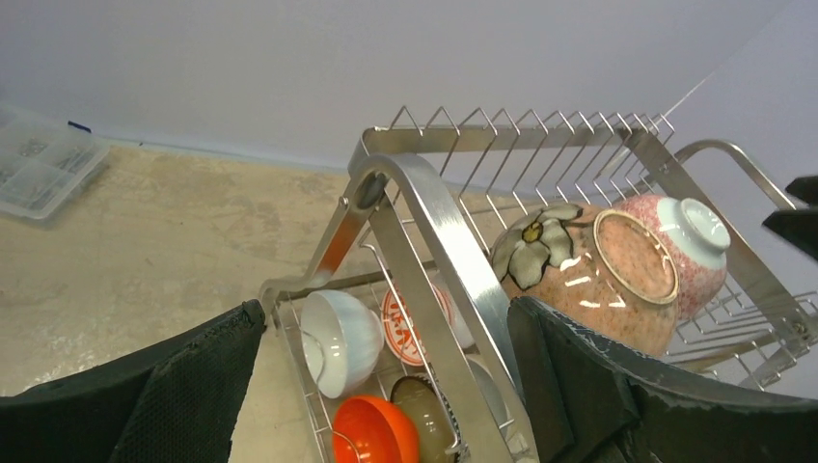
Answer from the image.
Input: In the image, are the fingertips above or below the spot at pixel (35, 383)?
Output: Above.
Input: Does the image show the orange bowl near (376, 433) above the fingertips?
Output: No.
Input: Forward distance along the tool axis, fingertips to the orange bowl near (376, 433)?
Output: Around 2.1 inches.
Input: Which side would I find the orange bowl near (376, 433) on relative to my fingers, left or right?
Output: Left.
